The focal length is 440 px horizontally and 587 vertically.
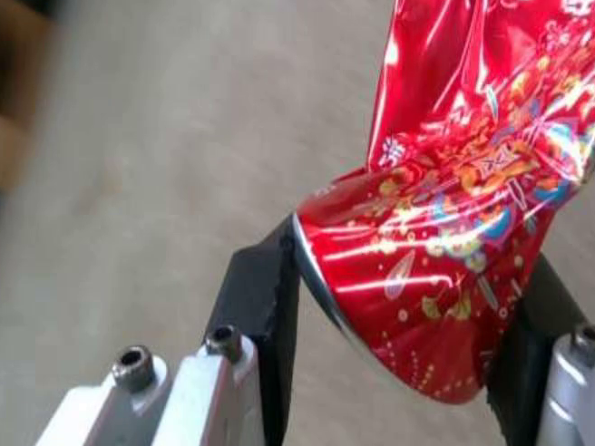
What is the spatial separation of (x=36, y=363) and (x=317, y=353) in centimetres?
84.8

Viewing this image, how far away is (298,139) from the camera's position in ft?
1.370

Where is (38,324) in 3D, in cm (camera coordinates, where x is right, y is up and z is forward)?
(-56.2, -16.9, 101.6)

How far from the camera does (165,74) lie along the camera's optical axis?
0.775 meters

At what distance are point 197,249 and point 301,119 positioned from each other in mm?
180

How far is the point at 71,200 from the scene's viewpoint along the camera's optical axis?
3.531ft

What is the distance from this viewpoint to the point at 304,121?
418 millimetres

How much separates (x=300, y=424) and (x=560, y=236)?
20.0 centimetres

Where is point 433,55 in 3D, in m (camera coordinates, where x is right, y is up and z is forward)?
(0.033, 0.030, 0.105)

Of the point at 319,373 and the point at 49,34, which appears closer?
the point at 319,373

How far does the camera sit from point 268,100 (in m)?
0.481

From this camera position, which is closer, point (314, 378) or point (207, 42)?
point (314, 378)

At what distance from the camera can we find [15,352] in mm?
1128

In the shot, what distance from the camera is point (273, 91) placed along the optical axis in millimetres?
479

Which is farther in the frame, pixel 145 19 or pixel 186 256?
pixel 145 19

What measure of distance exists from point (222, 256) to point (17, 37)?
1.577 meters

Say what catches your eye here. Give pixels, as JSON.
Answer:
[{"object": "can", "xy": [485, 196]}]

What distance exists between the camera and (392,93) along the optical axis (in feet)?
0.358
